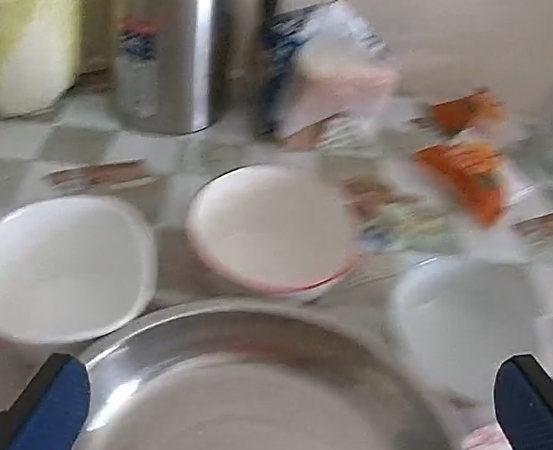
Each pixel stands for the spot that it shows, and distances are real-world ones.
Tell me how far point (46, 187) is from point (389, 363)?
0.32m

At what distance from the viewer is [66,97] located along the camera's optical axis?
51.1 cm

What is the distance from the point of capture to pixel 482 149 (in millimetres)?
475

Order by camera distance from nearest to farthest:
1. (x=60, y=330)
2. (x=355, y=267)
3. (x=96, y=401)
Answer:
1. (x=96, y=401)
2. (x=60, y=330)
3. (x=355, y=267)

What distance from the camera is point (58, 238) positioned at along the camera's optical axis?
1.086ft

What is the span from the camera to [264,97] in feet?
1.53

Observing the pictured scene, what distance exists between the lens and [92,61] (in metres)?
0.57

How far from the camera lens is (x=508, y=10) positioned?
53.6 cm

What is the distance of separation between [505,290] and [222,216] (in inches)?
8.47

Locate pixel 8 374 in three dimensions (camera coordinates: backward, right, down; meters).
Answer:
(-0.293, -0.179, 0.100)

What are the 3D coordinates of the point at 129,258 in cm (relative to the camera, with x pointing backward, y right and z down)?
(-32.1, -9.6, 2.2)

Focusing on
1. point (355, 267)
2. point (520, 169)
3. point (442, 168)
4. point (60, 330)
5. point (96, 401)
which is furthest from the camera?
point (520, 169)

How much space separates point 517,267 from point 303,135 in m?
0.24

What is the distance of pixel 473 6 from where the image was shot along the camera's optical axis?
53.6cm

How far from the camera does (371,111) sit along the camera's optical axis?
0.47m

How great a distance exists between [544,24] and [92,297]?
598 millimetres

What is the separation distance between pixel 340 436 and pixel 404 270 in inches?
6.90

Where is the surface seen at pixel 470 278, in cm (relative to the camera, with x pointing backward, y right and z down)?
(-35.3, 14.2, 4.0)

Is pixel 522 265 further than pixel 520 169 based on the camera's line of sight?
No

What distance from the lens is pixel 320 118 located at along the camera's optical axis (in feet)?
1.50

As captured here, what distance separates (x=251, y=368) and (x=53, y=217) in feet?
0.55

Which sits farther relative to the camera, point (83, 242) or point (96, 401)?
point (83, 242)

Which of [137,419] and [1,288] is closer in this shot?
[137,419]
